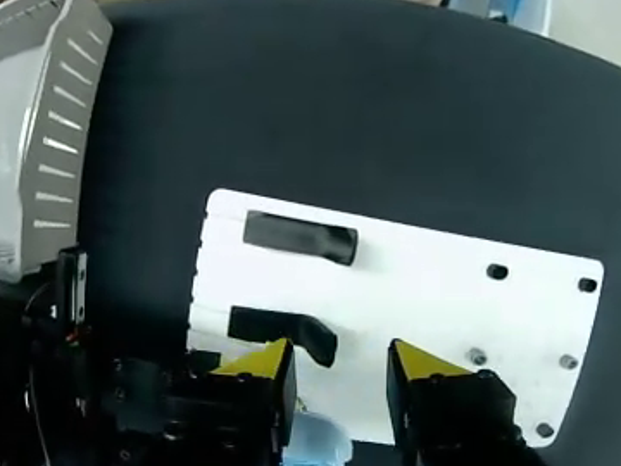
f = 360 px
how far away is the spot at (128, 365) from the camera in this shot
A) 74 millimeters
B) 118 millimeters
B
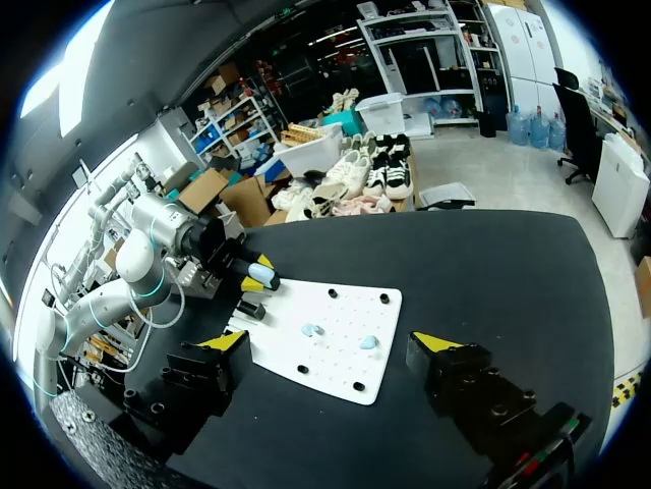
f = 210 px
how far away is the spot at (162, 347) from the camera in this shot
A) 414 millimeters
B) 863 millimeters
A
